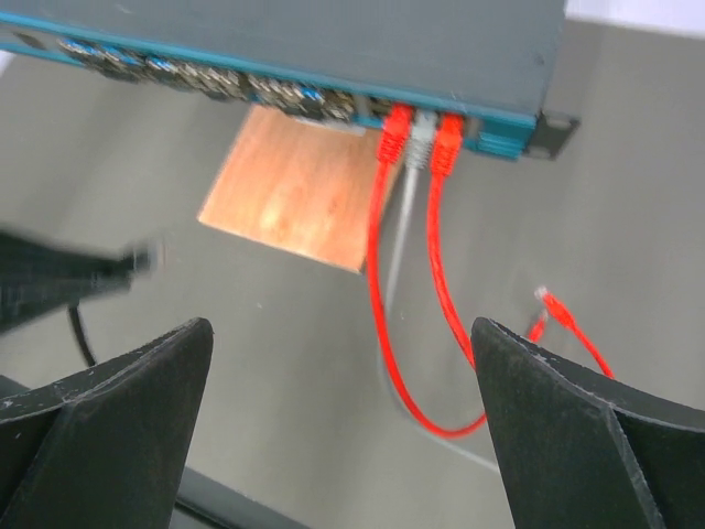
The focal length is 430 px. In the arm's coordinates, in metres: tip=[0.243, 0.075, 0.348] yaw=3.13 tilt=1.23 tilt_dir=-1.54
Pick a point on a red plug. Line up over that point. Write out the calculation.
Red plug: at (448, 138)
Spot straight below the gripper: (387, 394)
Offset right in the picture ≈ 0.050 m
Offset up in the picture ≈ 0.113 m
Picture right, in the arm's axes = (cos(yaw), sin(yaw)) = (cos(3.13), sin(3.13)) = (-1.000, 0.012)
Picture up, in the arm's axes = (-sin(yaw), cos(yaw)) = (-0.012, -1.000)
Move = offset right × picture right + offset up × picture up = 0.050 × (-1.000, 0.012) + 0.113 × (-0.012, -1.000) = (-0.051, -0.112) m
New position = tip + move = (0.243, 0.075) + (-0.051, -0.112) = (0.192, -0.037) m
Distance to move = √((-0.051)² + (-0.112)²) = 0.123 m
Lined up already (within 0.02 m)? 0.123 ≥ 0.02, so no
